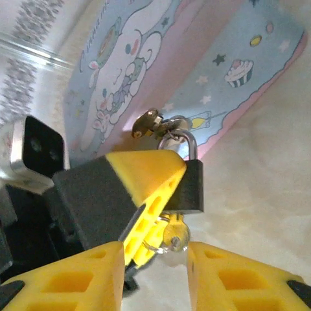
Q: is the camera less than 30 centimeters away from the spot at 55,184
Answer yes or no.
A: yes
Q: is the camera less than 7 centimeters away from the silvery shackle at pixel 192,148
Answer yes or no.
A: no
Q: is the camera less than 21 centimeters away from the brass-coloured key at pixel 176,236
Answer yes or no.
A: yes
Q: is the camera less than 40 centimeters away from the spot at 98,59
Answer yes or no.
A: yes
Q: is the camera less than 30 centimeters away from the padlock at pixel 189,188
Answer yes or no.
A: yes
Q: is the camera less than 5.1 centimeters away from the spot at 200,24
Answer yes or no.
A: no
